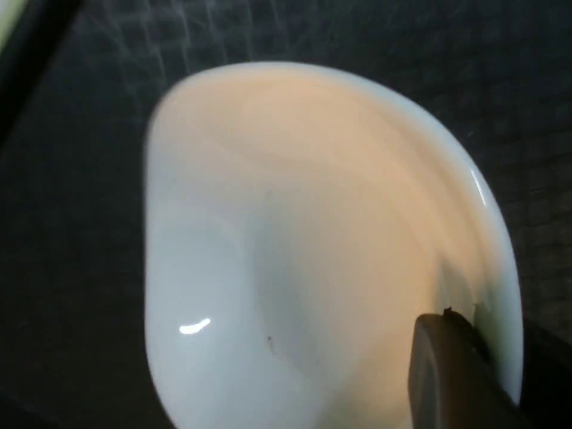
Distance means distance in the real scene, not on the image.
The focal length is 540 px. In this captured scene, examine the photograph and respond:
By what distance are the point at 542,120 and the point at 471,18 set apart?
0.142 ft

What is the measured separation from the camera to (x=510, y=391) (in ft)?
0.32

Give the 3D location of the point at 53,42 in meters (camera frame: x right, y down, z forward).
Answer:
(-0.074, -0.055, 0.171)

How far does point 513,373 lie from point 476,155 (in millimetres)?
108

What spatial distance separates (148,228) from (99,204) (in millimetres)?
19

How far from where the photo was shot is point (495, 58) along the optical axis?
0.18m

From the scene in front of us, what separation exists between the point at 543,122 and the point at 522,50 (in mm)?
25

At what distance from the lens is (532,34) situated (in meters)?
0.18

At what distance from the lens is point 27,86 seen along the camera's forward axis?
6.80 inches

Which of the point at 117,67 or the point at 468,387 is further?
the point at 117,67

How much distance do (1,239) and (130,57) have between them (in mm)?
76

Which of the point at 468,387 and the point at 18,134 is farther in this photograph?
the point at 18,134

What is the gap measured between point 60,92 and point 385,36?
108 mm

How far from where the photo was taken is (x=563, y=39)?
186mm

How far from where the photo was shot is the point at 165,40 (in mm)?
174

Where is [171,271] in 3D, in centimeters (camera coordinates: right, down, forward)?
(-3.8, 1.9, 17.7)

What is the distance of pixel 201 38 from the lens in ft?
0.57

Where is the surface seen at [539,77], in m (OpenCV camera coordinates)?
(0.086, -0.046, 0.187)

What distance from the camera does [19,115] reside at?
0.17 meters

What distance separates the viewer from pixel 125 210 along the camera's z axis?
0.601 ft
